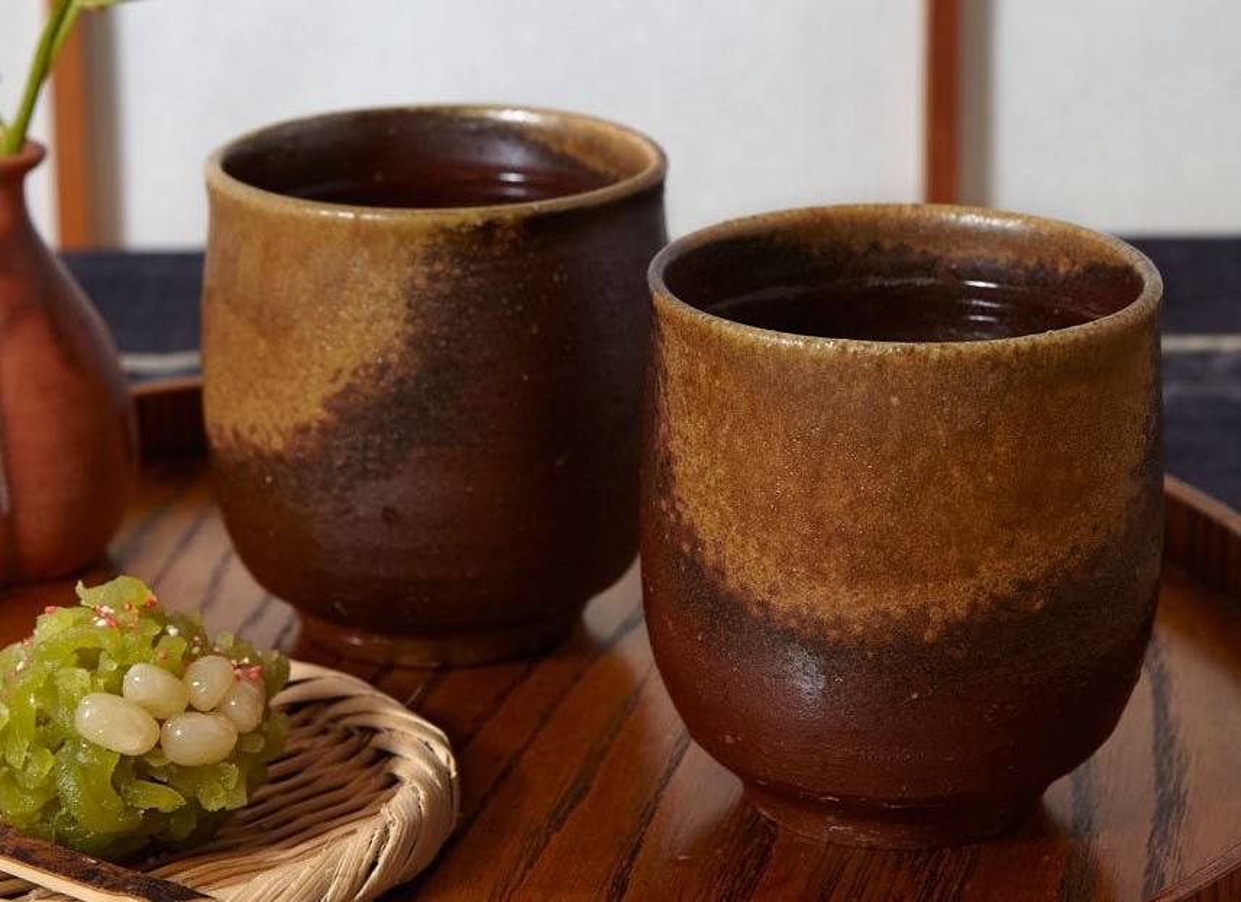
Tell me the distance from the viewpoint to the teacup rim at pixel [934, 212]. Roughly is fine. 49 centimeters or so.
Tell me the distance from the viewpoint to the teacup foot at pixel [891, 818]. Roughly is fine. 47 centimeters or so.
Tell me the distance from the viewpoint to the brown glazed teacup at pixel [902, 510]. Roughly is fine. 44 centimeters or so.
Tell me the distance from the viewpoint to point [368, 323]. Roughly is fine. 51 centimeters or so.
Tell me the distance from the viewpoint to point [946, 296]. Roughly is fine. 50 centimeters or so.
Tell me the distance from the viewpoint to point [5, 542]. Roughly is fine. 58 centimeters or so.
